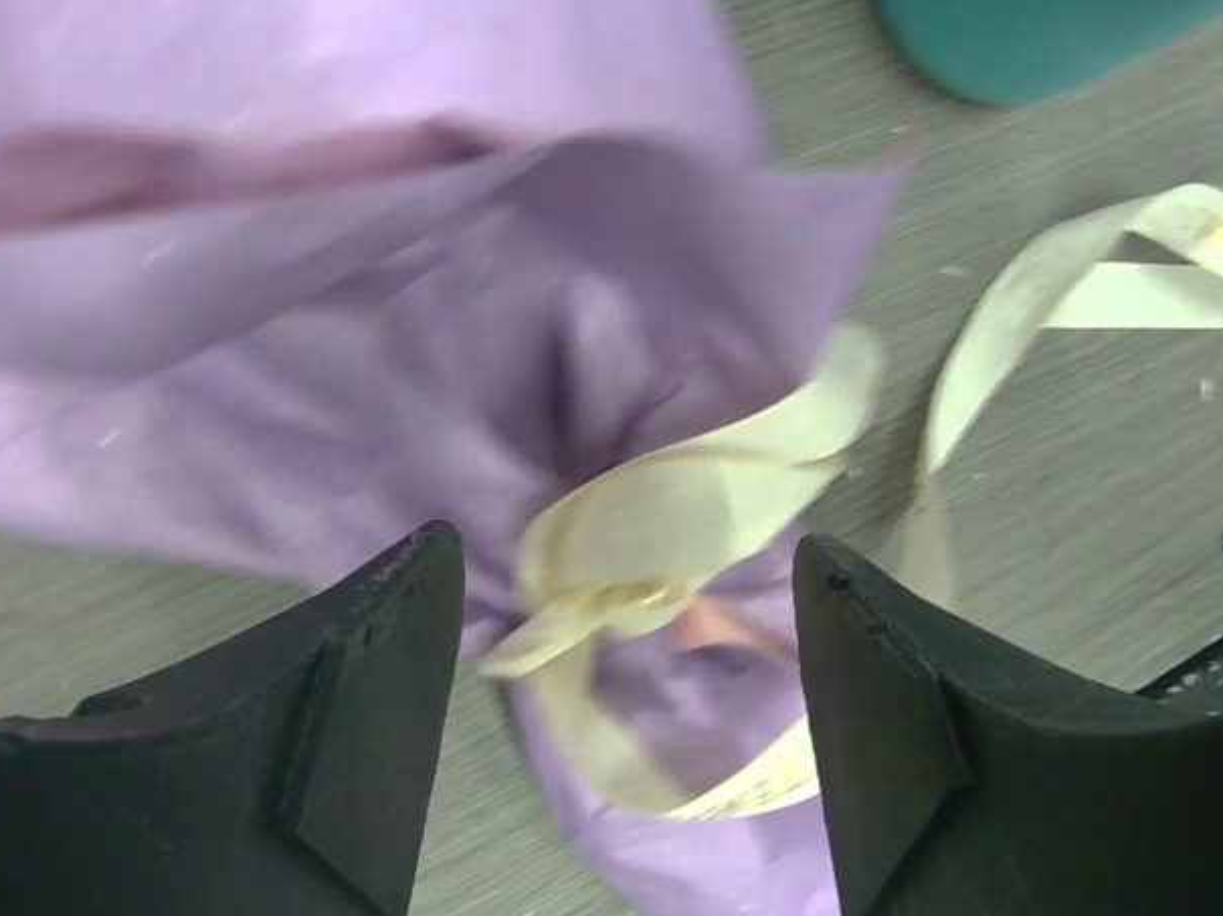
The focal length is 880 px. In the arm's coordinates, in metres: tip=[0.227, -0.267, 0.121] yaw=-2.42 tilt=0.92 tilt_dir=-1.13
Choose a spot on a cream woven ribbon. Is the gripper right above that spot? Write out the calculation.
Cream woven ribbon: pixel (684, 510)
Spot straight below the gripper: (569, 525)
Offset right in the picture ≈ 0.022 m
Offset up in the picture ≈ 0.003 m
Picture right, in the arm's axes = (cos(yaw), sin(yaw)) = (cos(-2.42), sin(-2.42)) = (-0.751, -0.661)
Picture up, in the arm's axes = (-sin(yaw), cos(yaw)) = (0.661, -0.751)
Move = offset right × picture right + offset up × picture up = 0.022 × (-0.751, -0.661) + 0.003 × (0.661, -0.751) = (-0.015, -0.017) m
Goal = tip + move = (0.227, -0.267) + (-0.015, -0.017) = (0.212, -0.284) m
Length of the move = √((-0.015)² + (-0.017)²) = 0.023 m
Lined up (within 0.02 m)? 0.023 ≥ 0.02, so no
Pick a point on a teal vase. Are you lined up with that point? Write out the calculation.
Teal vase: pixel (1015, 21)
Spot straight below the gripper: (569, 525)
Offset right in the picture ≈ 0.132 m
Offset up in the picture ≈ 0.134 m
Picture right, in the arm's axes = (cos(yaw), sin(yaw)) = (cos(-2.42), sin(-2.42)) = (-0.751, -0.661)
Picture up, in the arm's axes = (-sin(yaw), cos(yaw)) = (0.661, -0.751)
Move = offset right × picture right + offset up × picture up = 0.132 × (-0.751, -0.661) + 0.134 × (0.661, -0.751) = (-0.011, -0.188) m
Goal = tip + move = (0.227, -0.267) + (-0.011, -0.188) = (0.216, -0.455) m
Length of the move = √((-0.011)² + (-0.188)²) = 0.188 m
Lined up (within 0.02 m)? 0.188 ≥ 0.02, so no
